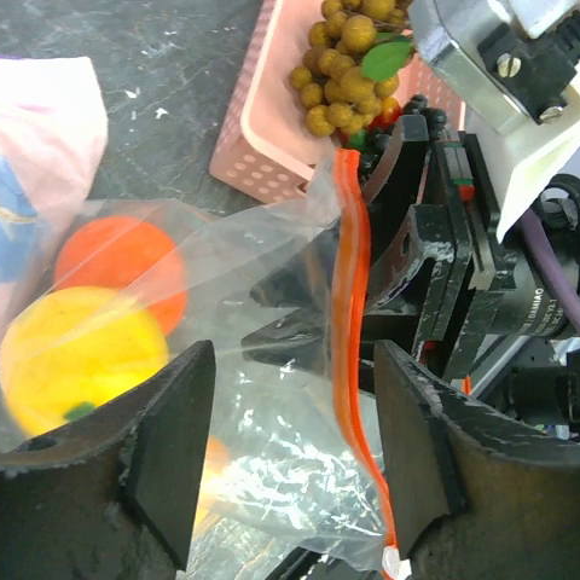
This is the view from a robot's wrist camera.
Prompt: Would you agree or disagree with calling it a mistake to say the yellow fruit at pixel [81, 355] is left of the gripper from the camera's view? Format: JSON
Response: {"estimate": "disagree"}

Prompt: Would the orange at pixel [121, 259] appear on the left or right if this photo were shown mirrored? Format: JSON
Response: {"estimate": "right"}

Prompt: Reading the photo as a north-up map, which of the orange at pixel [121, 259] or the yellow fruit at pixel [81, 355] would you reach first when walking in from its southern edge? Format: JSON
Response: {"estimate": "the yellow fruit"}

Prompt: In the camera image, which side of the yellow fruit at pixel [81, 355], right or left, is the one nearer the gripper? Format: JSON
Response: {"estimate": "right"}

Prompt: Which way should the wrist camera pan, right or left, to push the orange at pixel [121, 259] out of the image soonest? Format: JSON
Response: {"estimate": "right"}

